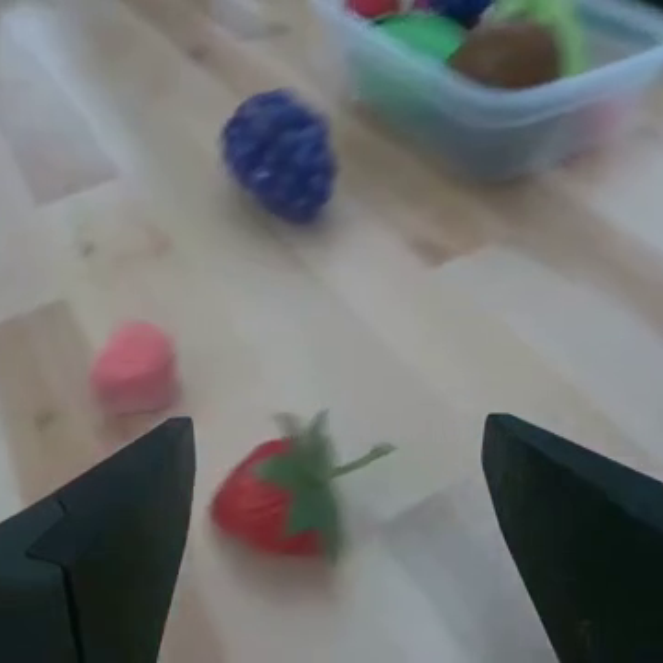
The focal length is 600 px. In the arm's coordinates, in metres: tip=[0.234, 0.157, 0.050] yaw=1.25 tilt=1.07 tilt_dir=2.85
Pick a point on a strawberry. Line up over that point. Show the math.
Strawberry: pixel (280, 498)
Spot straight below the gripper: (332, 580)
Gap right in the picture ≈ -0.014 m
Gap up in the picture ≈ 0.012 m
Picture right, in the arm's axes = (cos(yaw), sin(yaw)) = (cos(1.25), sin(1.25)) = (0.315, 0.949)
Picture up, in the arm's axes = (-sin(yaw), cos(yaw)) = (-0.949, 0.315)
Move = gap right × picture right + gap up × picture up = -0.014 × (0.315, 0.949) + 0.012 × (-0.949, 0.315) = (-0.016, -0.010) m
Goal = tip + move = (0.234, 0.157) + (-0.016, -0.010) = (0.218, 0.147) m
Length of the move = √((-0.016)² + (-0.010)²) = 0.019 m
Lined up before moving (within 0.02 m)? 0.019 < 0.02, so yes
